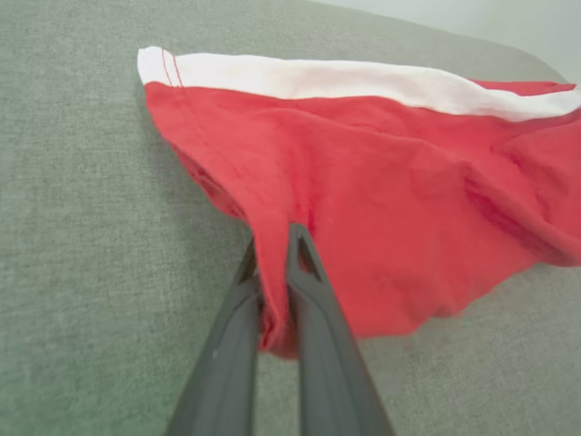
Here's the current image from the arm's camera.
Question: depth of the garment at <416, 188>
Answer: 17.0 cm.

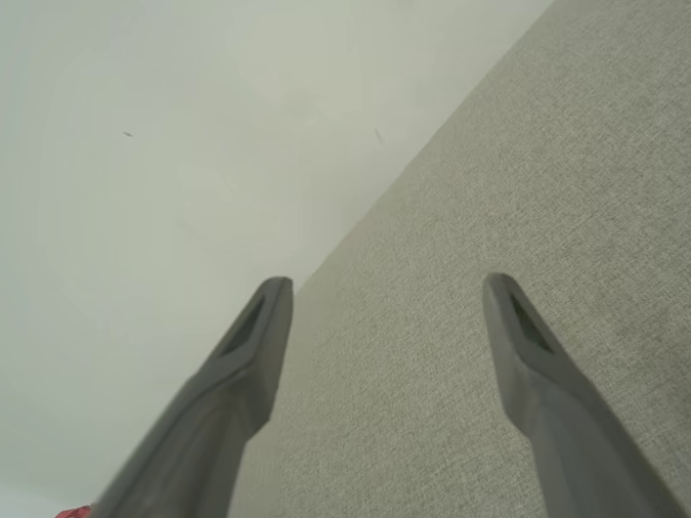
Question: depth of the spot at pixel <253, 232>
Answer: 70.5 cm.

